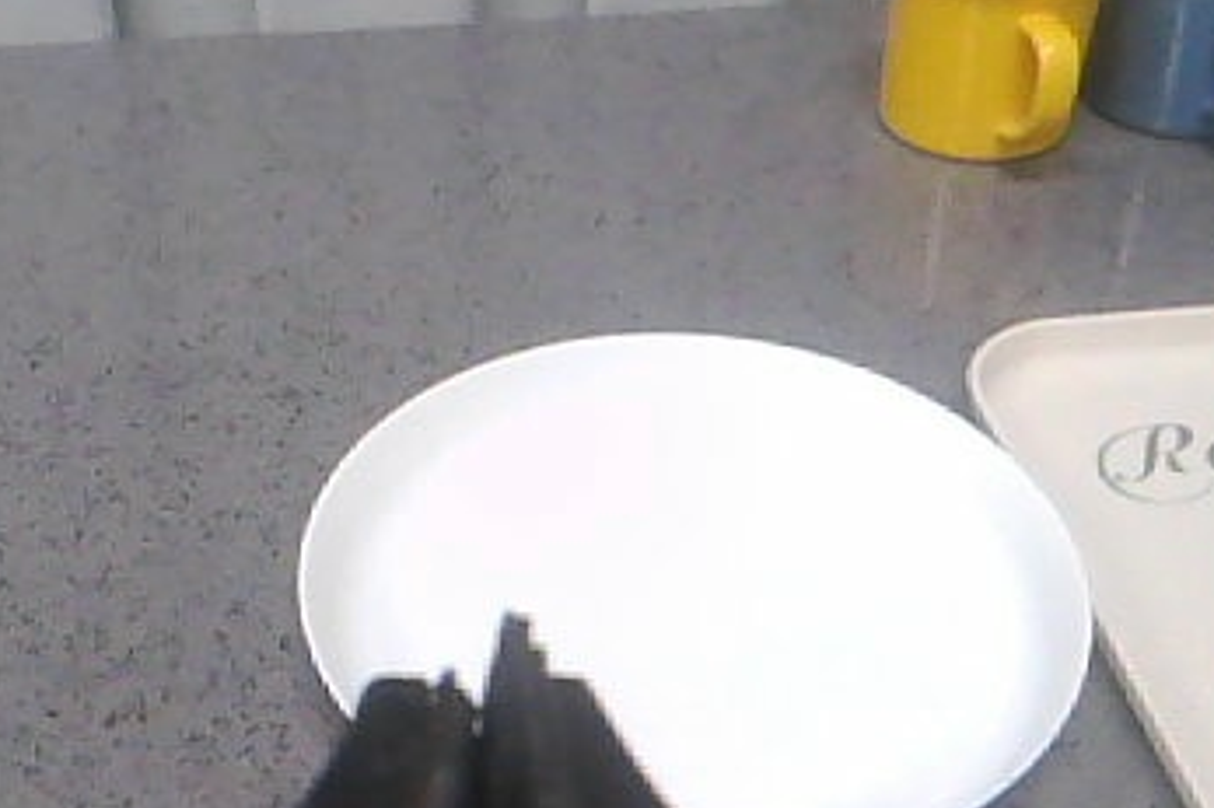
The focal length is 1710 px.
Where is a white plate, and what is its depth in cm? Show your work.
Pixel: (813, 592)
Endpoints: (368, 435), (1049, 737)
Apparent size = √((1049 − 368)² + (737 − 435)²) = 745 px
Actual size ≈ 18.4 cm
Distance = focal length × actual size / apparent size = 1710 × 18.4 / 745 = 42.2 cm
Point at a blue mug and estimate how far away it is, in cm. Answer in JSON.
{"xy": [1201, 15], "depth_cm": 57.4}
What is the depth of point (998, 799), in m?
0.378
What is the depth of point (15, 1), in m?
0.684
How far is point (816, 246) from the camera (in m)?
0.559
